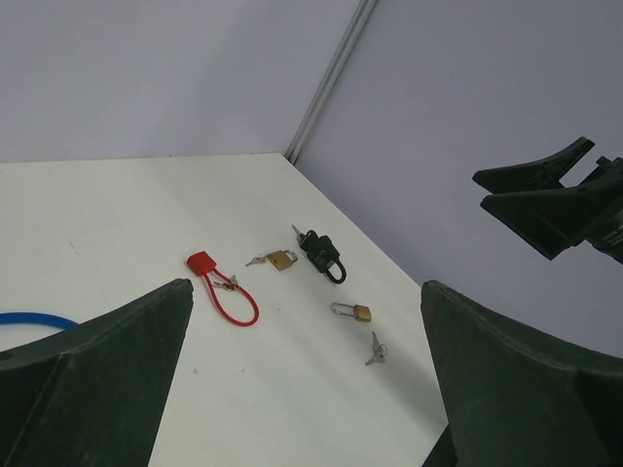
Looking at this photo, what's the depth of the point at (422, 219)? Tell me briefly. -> Looks like 0.863 m.
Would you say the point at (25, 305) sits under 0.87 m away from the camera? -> Yep
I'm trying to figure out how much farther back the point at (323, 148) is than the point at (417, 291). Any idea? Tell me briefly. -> About 0.168 m further away.
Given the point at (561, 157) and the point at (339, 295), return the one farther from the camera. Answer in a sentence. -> My answer is the point at (339, 295).
